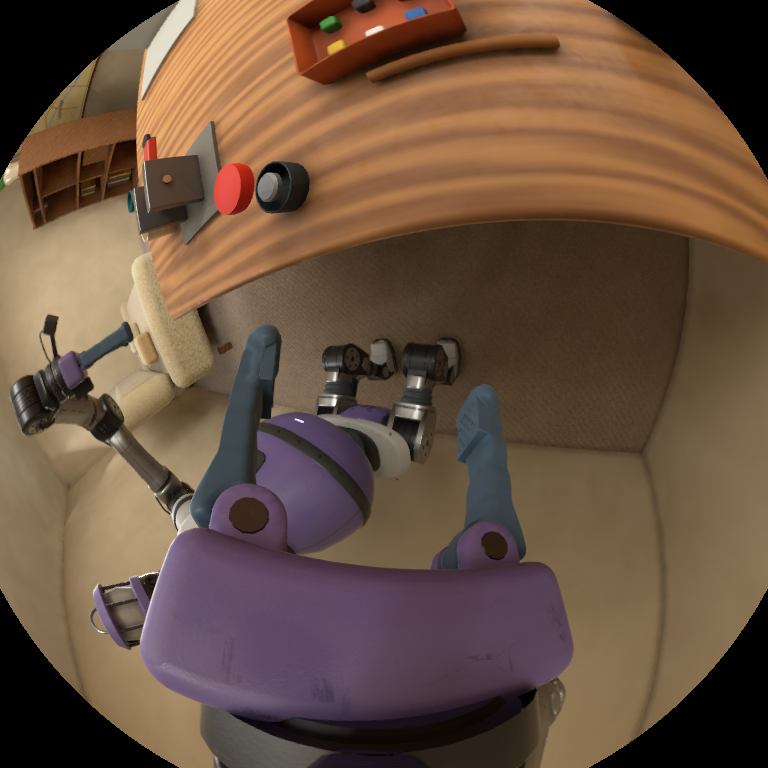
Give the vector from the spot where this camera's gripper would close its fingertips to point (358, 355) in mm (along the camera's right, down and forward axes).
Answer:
(-99, -111, 913)

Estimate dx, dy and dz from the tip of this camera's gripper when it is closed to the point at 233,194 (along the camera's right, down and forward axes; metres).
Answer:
(-0.168, -0.212, 0.073)

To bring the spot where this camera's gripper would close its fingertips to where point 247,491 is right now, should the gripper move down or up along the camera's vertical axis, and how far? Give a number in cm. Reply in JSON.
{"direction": "down", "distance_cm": 2.9}

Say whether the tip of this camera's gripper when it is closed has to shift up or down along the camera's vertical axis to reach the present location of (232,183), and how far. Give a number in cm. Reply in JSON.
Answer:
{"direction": "up", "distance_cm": 22.3}

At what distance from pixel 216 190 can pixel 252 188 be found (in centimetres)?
5.7

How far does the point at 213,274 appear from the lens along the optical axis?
47.8 cm

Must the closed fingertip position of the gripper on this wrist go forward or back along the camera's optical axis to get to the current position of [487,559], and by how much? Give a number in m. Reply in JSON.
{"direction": "back", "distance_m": 0.081}

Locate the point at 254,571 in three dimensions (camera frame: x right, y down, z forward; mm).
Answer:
(-21, 30, 31)

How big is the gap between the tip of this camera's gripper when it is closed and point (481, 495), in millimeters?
78

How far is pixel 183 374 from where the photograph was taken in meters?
1.561

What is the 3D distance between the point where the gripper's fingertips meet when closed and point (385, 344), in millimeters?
1126

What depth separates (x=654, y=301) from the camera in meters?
0.573

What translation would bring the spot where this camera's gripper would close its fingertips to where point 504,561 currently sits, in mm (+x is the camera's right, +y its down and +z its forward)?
(37, 52, -81)

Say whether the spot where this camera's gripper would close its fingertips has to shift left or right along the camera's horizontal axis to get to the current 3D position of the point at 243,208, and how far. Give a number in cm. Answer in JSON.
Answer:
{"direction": "left", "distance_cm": 16.4}

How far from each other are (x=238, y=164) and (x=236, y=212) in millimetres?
62

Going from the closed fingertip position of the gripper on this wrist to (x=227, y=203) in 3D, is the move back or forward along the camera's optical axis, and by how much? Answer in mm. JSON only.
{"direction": "forward", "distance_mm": 83}

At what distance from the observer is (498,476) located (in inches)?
3.41

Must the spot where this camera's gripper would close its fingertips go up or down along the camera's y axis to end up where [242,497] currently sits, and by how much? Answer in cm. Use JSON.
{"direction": "down", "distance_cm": 3.0}

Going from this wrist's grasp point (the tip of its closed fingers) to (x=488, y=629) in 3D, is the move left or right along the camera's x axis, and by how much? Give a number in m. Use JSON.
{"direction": "right", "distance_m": 0.023}

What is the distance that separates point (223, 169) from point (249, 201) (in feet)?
0.201
